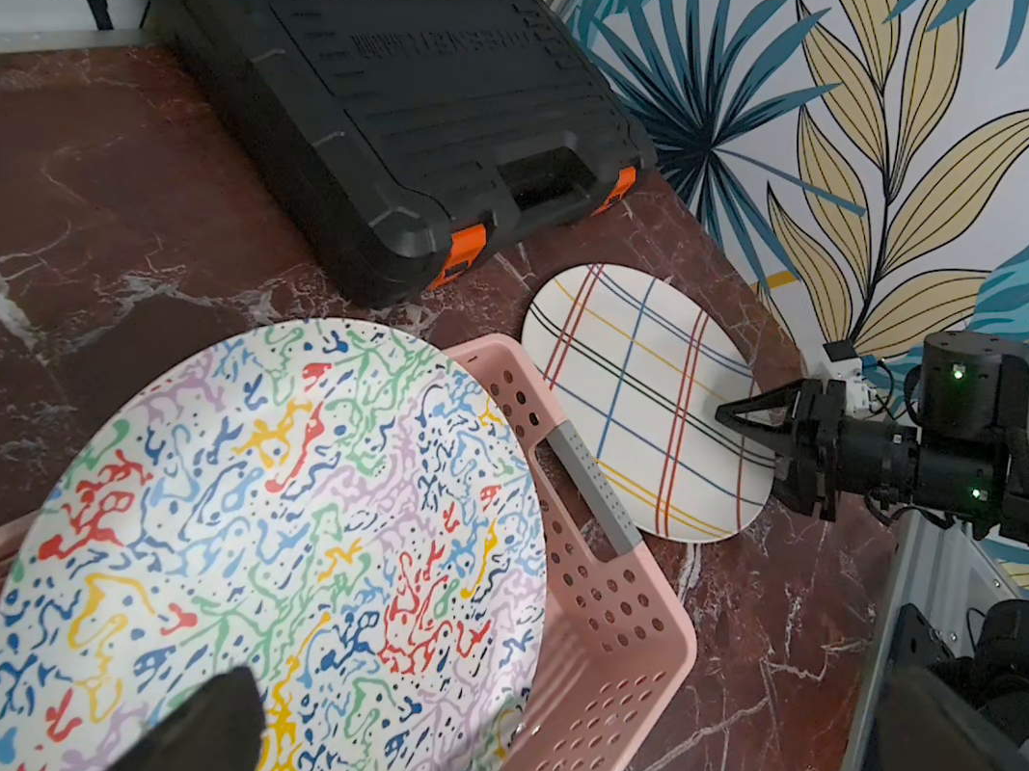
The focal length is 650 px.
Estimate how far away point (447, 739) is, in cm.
33.6
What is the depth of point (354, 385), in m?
0.323
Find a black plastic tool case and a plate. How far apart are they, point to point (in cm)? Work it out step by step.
Black plastic tool case: pixel (423, 113), depth ≈ 47.4 cm
Plate: pixel (294, 518), depth ≈ 29.3 cm
Offset in the image plane ≈ 22.9 cm
Depth offset = 47.4 - 29.3 = 18.1 cm
Straight-line distance = √(offset in the image plane² + depth offset²) = √(22.9² + 18.1²) = 29.2 cm
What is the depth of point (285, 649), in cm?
28.3
